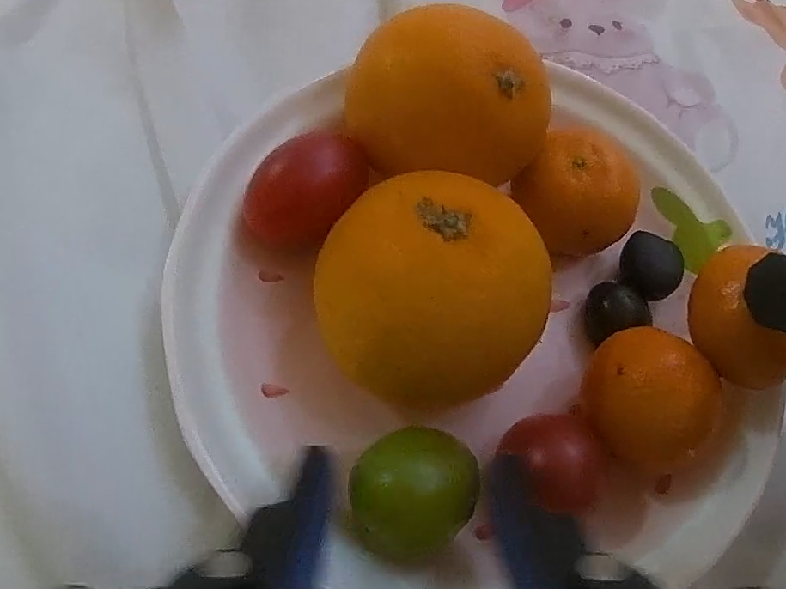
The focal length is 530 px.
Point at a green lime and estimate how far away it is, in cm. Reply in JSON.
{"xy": [414, 493], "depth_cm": 10.6}
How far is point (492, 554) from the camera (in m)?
0.134
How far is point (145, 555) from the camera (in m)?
0.116
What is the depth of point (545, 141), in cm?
15.4
